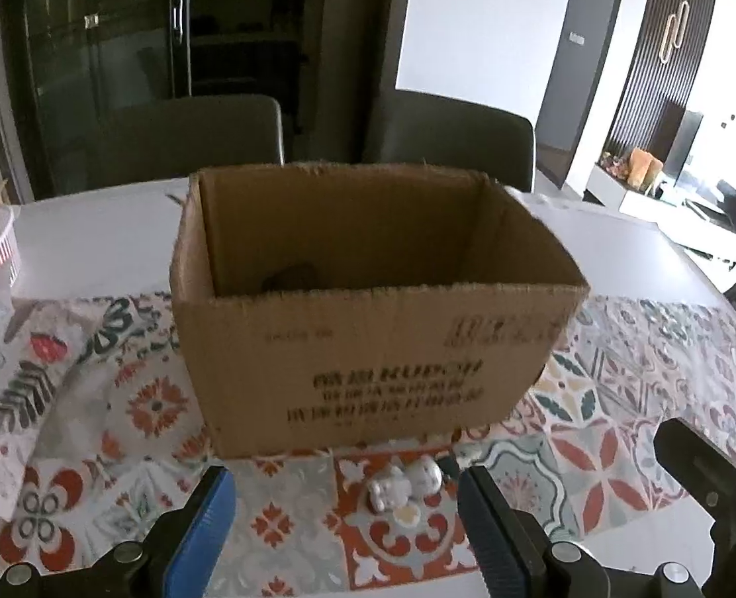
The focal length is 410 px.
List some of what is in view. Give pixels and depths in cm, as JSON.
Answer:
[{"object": "open cardboard box", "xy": [378, 310], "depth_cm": 19.0}]

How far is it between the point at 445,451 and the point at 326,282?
0.17 meters

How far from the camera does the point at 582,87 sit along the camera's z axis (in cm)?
258.6

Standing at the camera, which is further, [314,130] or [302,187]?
[314,130]

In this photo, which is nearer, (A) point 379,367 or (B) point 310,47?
(A) point 379,367

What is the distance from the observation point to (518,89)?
1.36 meters

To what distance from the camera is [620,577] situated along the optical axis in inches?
2.39

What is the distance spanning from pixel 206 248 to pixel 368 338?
16.4cm

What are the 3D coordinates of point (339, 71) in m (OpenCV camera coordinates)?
(-0.097, -0.913, 1.436)

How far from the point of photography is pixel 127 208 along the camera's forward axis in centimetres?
51.6

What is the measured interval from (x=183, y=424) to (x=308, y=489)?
110mm

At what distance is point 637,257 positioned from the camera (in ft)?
2.04

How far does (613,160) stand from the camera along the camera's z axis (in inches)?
91.37

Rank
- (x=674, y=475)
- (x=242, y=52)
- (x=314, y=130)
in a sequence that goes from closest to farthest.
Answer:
(x=674, y=475)
(x=314, y=130)
(x=242, y=52)

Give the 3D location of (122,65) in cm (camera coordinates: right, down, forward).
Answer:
(-86.6, -91.5, 112.7)

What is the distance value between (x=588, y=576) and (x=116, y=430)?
1.052 ft

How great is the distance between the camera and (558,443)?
30.9 cm

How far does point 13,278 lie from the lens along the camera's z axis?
1.210 feet
